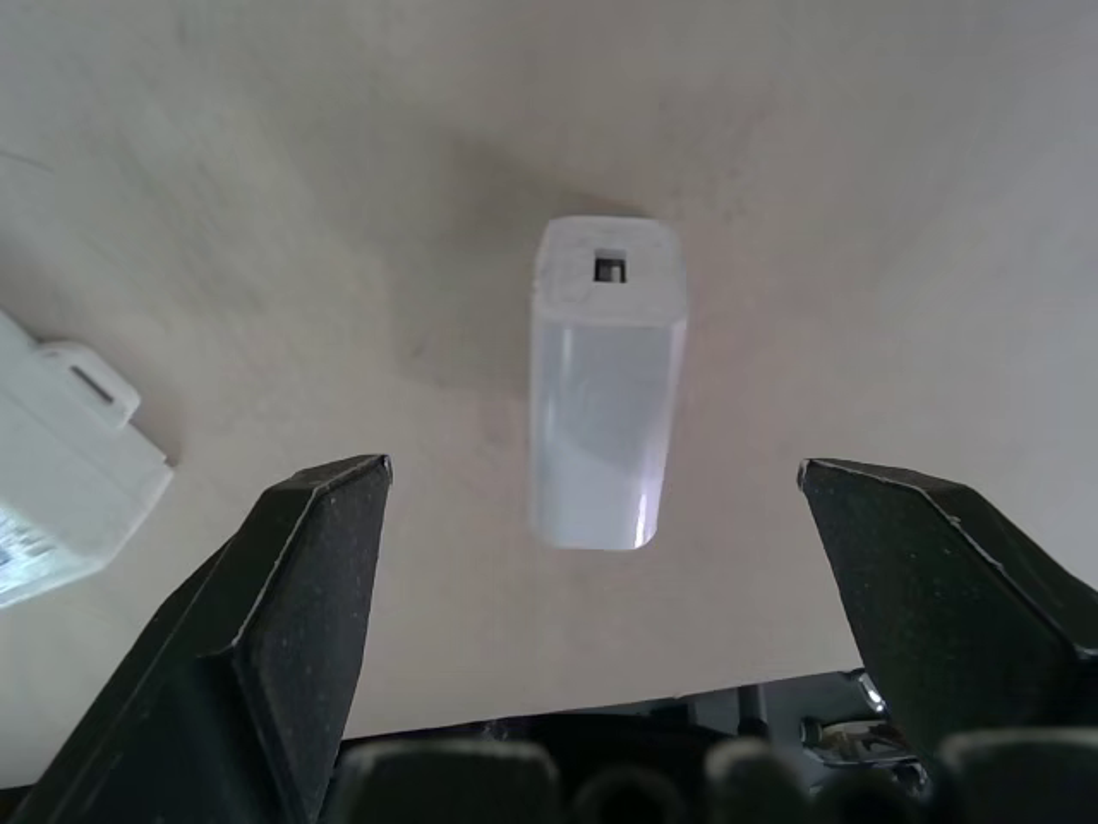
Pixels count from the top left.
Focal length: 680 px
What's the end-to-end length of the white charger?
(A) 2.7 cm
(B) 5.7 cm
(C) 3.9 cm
B
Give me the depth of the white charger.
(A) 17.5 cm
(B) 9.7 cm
B
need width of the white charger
2.2 cm
